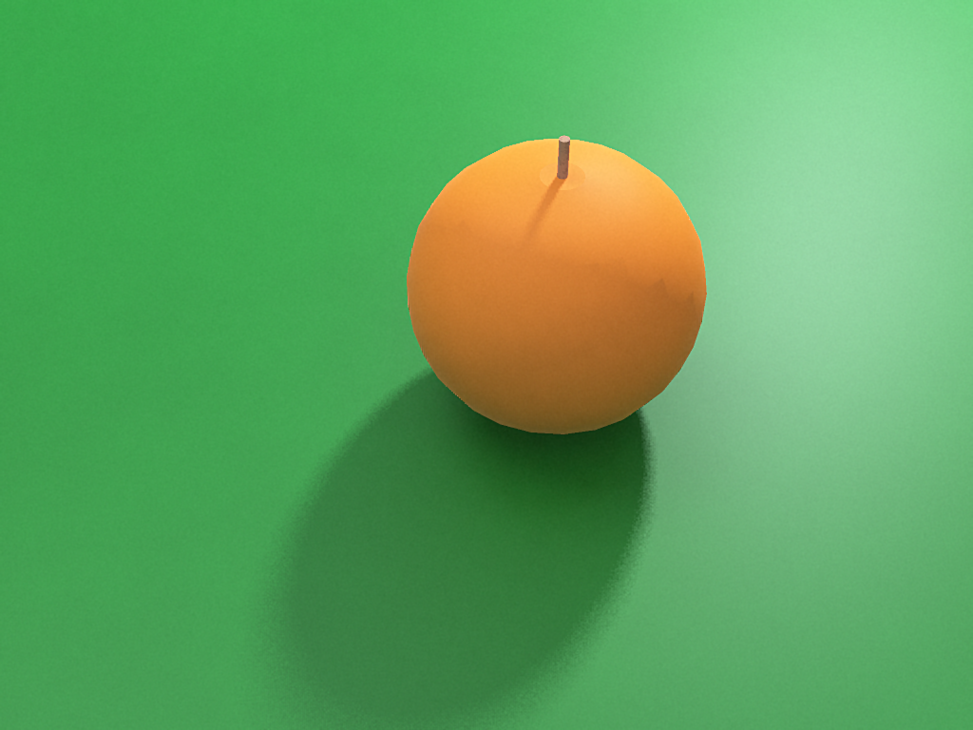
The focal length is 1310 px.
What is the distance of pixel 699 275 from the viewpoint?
0.305m

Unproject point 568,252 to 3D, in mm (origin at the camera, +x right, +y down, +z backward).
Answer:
(18, -25, -286)

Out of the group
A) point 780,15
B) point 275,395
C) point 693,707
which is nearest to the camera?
point 693,707

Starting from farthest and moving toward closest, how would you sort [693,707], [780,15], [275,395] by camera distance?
[780,15] → [275,395] → [693,707]

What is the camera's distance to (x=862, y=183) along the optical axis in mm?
406

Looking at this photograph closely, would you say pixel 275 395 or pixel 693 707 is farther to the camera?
pixel 275 395

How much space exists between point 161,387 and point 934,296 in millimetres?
215

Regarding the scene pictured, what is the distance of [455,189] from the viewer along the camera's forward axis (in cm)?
30.6

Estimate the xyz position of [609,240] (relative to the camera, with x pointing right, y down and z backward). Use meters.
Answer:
(0.027, -0.027, -0.288)

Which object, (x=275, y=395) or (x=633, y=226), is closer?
(x=633, y=226)

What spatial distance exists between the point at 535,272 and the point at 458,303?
20mm

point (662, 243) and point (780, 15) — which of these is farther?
point (780, 15)

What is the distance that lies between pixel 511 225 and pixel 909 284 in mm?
142

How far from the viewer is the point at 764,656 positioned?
28.6cm

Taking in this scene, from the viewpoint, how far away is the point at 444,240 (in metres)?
0.298

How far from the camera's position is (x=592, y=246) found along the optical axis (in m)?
0.287

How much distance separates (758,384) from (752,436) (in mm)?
19

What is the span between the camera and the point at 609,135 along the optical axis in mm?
423

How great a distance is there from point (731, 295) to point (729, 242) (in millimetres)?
23

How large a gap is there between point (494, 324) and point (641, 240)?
1.48 inches

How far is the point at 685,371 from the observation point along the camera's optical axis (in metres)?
0.348

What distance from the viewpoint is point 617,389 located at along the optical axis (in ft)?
0.977

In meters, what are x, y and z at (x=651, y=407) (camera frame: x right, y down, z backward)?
(0.043, 0.011, -0.339)
